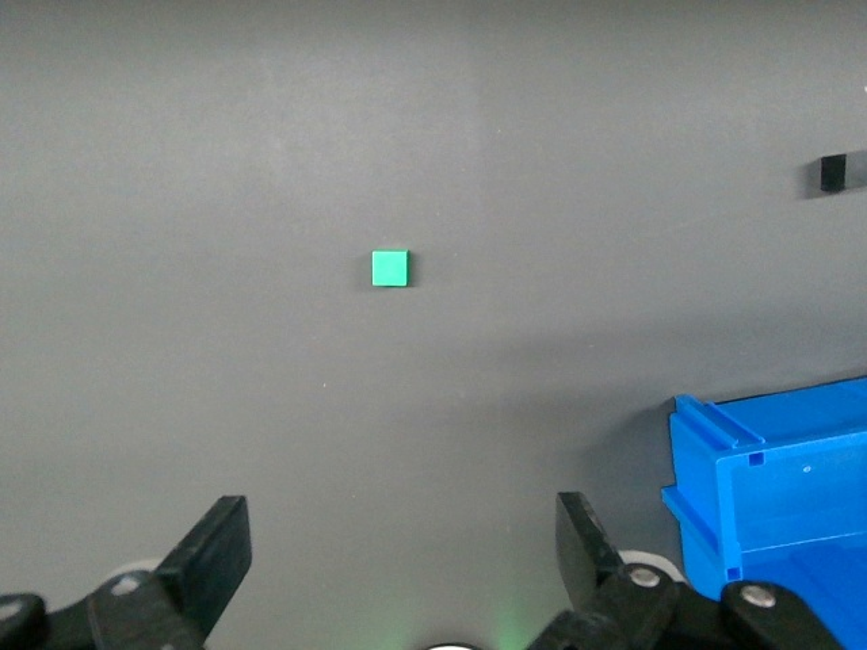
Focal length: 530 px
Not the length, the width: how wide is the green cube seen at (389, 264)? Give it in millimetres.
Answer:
37
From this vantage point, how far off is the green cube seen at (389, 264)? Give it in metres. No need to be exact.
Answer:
0.55
